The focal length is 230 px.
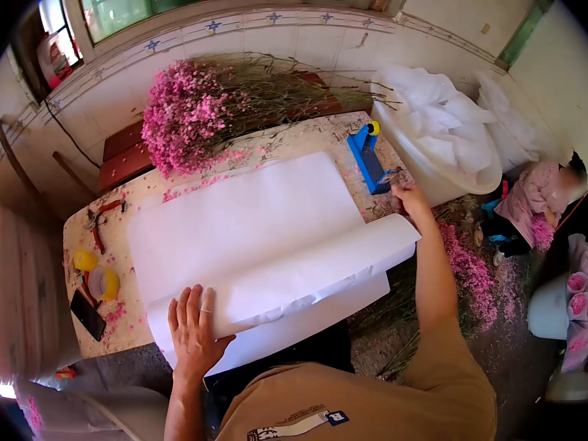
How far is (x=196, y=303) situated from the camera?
1.211ft

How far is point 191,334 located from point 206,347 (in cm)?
3.5

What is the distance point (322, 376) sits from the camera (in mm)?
330

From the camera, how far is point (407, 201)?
48.0 centimetres

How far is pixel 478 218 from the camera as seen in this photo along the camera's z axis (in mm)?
1459

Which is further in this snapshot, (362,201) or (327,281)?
(362,201)

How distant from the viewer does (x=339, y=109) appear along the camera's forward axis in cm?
74.0

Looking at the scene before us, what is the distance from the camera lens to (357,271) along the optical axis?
0.428 metres

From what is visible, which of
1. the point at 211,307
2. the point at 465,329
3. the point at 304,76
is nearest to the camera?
the point at 211,307

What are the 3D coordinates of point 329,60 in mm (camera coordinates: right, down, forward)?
(150, -706, 807)

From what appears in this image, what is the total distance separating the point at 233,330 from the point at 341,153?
56.1 cm

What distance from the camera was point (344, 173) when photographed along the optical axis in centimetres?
63.6

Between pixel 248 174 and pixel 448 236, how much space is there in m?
1.074

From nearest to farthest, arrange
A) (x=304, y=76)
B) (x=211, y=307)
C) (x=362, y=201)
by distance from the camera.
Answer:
(x=211, y=307) < (x=362, y=201) < (x=304, y=76)

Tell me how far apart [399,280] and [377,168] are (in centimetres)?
72.4

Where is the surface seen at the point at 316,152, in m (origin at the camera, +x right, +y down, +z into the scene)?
(0.066, -0.201, 0.646)

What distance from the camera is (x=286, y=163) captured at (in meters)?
0.614

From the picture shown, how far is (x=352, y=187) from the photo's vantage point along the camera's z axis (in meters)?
0.622

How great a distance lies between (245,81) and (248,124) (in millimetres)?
141

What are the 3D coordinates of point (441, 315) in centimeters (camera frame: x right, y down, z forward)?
(26.6, 17.0, 31.7)

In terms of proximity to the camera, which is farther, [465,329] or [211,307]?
[465,329]

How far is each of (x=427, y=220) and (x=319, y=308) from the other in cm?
30.6

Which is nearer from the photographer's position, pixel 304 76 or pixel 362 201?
pixel 362 201
